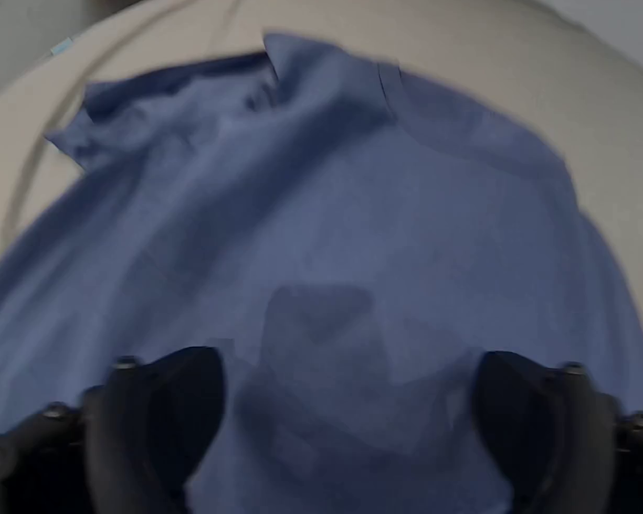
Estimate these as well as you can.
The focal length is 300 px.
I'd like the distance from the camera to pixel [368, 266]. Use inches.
About 6.1 in.
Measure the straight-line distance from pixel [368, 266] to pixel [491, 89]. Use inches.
About 9.2 in.
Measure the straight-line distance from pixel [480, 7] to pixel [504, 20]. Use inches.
About 2.9 in.
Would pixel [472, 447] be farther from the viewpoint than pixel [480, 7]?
No.
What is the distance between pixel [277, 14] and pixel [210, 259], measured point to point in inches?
About 14.7 in.
